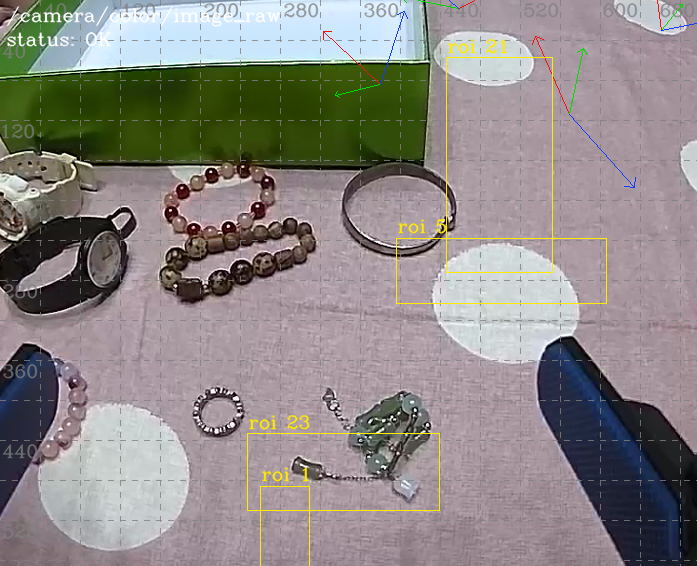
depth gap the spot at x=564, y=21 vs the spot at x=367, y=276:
12.6 centimetres
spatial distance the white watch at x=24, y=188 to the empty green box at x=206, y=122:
11.0 centimetres
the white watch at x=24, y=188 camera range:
27.7 centimetres
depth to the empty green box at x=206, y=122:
30.0 centimetres
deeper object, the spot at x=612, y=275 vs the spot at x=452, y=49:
The spot at x=452, y=49
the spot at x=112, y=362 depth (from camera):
25.9 centimetres
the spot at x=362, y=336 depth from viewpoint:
26.5 centimetres
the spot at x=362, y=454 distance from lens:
23.4 centimetres
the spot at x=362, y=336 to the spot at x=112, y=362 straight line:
12.0 centimetres
